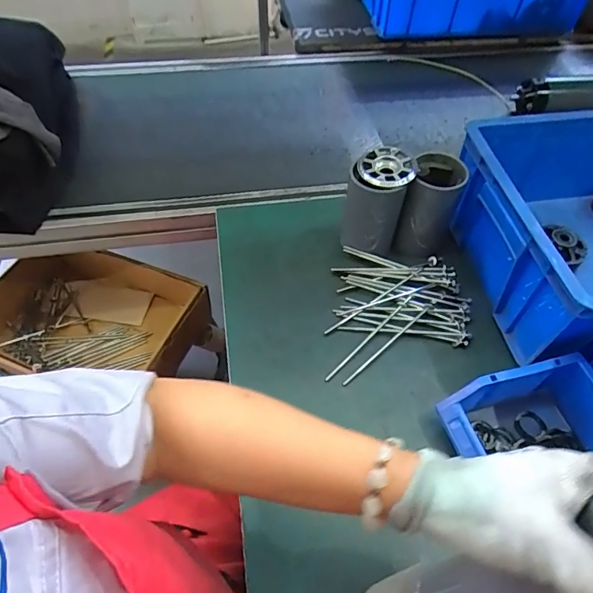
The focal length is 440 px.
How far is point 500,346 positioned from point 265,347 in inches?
11.41

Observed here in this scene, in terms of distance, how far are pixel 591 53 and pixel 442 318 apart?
95.2cm

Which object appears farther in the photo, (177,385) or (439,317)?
(439,317)

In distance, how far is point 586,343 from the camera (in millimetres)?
484

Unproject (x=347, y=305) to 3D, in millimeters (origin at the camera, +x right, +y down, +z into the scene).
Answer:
(66, 11, 578)

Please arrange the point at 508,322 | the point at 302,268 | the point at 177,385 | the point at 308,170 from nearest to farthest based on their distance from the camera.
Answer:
the point at 177,385 → the point at 508,322 → the point at 302,268 → the point at 308,170

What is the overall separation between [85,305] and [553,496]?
34.22 inches

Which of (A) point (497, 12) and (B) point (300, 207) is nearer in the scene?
(B) point (300, 207)

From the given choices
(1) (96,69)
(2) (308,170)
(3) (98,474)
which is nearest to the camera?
(3) (98,474)

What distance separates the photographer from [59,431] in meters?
0.246

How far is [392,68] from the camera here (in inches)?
40.33

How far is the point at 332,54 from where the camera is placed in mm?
1050

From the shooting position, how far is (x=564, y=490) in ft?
0.788

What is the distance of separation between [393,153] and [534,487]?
0.439 meters

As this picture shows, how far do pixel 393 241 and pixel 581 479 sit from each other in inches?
16.92

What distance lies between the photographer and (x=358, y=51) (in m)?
1.057

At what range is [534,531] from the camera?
8.82 inches

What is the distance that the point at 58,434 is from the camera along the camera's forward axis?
0.245 m

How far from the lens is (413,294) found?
22.88 inches

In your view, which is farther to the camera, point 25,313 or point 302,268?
point 25,313

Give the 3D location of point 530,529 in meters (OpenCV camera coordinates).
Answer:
(0.119, 0.118, 0.225)

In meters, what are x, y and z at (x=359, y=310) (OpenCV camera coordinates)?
(0.080, 0.018, 0.569)
